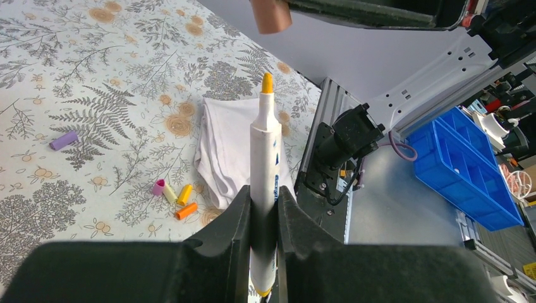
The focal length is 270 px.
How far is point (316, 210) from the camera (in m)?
0.51
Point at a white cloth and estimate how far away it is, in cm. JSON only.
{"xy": [222, 153], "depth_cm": 44.4}
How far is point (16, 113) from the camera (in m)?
0.34
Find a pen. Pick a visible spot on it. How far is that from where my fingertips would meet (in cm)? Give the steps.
Where the fingertips would meet: at (264, 189), depth ≈ 14.9 cm
Pen: at (265, 129), depth ≈ 10.2 cm
Ahead = object depth − fingertip depth = 10.2 − 14.9 = -4.7 cm
Right of the fingertips ≈ 0.1 cm
Down from the fingertips ≈ -2.9 cm
Total distance = √(ahead² + right² + down²) = √((-4.7)² + 0.1² + (-2.9)²) = 5.5 cm
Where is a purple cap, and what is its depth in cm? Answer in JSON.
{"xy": [69, 137], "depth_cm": 35.3}
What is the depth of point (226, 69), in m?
0.60
